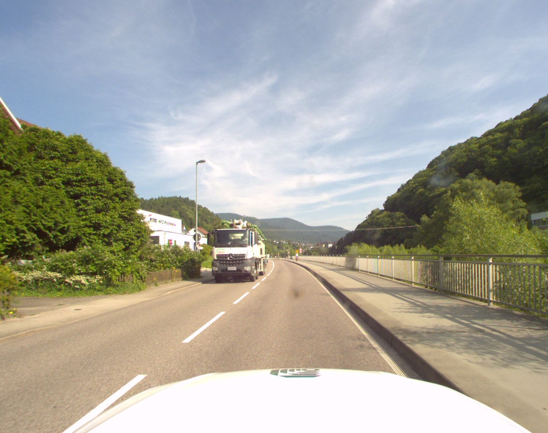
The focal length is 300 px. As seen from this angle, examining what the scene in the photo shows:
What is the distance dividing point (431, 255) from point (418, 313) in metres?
4.19

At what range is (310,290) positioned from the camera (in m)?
12.5

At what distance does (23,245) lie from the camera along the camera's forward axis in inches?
552

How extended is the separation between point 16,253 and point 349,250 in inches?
834

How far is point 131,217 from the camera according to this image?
18711 millimetres

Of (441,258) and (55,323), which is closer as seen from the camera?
(55,323)

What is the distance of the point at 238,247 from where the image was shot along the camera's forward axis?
17.7 m

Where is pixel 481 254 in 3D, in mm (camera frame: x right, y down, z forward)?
(6210, 1117, 8642)

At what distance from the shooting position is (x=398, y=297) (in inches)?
339

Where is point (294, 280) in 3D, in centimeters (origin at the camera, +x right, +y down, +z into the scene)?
(129, 389, 1830)

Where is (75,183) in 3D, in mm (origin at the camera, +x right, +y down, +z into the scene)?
(-10431, -1613, 17011)

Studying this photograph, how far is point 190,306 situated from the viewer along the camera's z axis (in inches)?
368

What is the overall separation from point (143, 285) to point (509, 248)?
45.0 feet

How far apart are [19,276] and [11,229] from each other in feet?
22.4

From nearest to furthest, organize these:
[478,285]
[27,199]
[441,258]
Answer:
[478,285], [441,258], [27,199]

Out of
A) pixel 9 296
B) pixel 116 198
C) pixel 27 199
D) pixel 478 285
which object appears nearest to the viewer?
pixel 478 285

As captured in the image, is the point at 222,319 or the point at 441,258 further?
the point at 441,258

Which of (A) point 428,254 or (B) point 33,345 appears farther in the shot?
(A) point 428,254

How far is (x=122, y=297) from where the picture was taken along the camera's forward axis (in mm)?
11454

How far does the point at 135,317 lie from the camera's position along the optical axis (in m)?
7.84

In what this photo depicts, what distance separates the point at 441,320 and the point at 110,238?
17669 millimetres

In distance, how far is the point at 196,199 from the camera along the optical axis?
21.8 m

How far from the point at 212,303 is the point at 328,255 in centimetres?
2784
